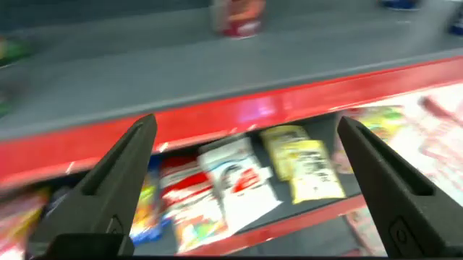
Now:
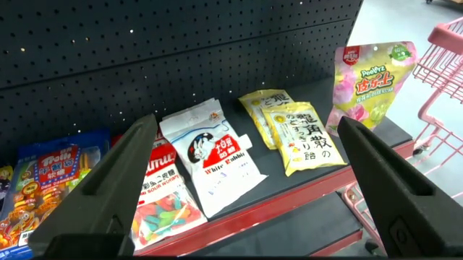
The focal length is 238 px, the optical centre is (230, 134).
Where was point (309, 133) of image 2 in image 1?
[316, 169]
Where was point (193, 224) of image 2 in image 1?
[222, 236]
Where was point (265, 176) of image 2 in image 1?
[280, 202]
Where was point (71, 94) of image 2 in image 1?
hidden
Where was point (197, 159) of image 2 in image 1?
[228, 186]
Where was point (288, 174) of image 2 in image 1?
[296, 203]
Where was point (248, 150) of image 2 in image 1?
[268, 179]
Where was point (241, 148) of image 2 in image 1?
[260, 179]
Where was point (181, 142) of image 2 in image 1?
[215, 171]
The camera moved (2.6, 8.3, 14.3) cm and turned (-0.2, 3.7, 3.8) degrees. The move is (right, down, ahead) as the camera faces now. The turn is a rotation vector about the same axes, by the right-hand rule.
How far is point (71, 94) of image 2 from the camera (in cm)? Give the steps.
In image 1: hidden, so can't triangulate
Estimated depth: about 46.8 cm
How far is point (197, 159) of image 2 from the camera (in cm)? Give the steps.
In image 1: (228, 186)
Lens distortion: small
Without the rotation = (228, 186) rotated by (0.2, -3.7, -3.8) degrees = (216, 186)
Shift in y = 186 - 159 = 27 px
Pixels from centre = 186 - 134 = 52 px
Depth = (focal length * move down - pixels from centre * move ahead) / shift = (238 * 8.3 - 52 * 14.3) / 27 = (1975.4 - 743.6) / 27 = 1231.8 / 27 = 45.6 cm
